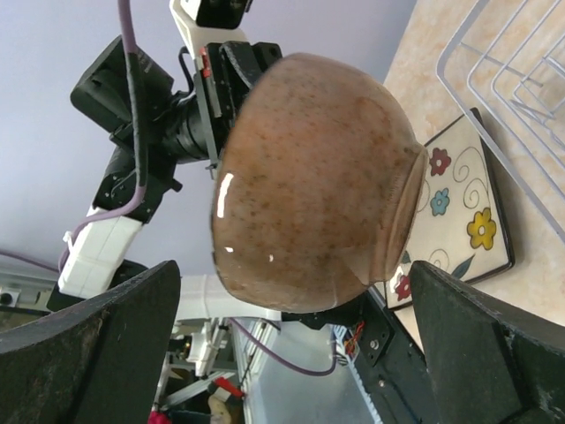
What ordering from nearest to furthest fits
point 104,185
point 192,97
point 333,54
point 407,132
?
point 407,132
point 192,97
point 104,185
point 333,54

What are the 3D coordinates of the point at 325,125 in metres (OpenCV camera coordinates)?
(0.016, -0.032, 0.142)

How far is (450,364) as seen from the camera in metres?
0.105

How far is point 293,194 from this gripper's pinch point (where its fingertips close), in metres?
0.029

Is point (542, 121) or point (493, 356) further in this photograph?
point (542, 121)

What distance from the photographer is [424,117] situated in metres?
0.582

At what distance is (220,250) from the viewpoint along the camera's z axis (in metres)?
0.155

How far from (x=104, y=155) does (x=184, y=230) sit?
0.709 ft

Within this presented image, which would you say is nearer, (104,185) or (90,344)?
(90,344)

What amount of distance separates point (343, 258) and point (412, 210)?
0.038m

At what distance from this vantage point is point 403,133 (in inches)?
6.18

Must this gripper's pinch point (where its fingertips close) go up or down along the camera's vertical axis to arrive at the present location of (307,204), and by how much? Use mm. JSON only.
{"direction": "up", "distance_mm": 24}

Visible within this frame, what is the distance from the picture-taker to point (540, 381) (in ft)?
0.214

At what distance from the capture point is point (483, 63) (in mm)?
485

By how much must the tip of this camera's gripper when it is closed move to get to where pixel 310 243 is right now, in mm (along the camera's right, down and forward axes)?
(5, -10, -5)

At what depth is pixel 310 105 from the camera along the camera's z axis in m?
0.145

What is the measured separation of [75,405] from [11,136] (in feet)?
2.554

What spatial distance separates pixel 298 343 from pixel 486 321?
30.48 inches

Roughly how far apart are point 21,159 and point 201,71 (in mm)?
607

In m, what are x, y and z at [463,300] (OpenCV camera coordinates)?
(0.048, 0.024, 0.098)

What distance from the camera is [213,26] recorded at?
0.288m

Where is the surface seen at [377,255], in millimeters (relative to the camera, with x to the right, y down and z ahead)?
(39, 18, 154)

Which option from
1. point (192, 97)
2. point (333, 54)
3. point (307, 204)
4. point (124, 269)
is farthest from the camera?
point (333, 54)

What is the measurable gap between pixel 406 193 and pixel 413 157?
1.6 cm

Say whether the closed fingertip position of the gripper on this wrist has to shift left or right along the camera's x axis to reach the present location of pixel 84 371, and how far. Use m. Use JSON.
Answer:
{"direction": "left", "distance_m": 0.048}

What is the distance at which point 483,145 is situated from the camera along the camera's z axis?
0.430 m

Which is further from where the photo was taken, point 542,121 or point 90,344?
point 542,121
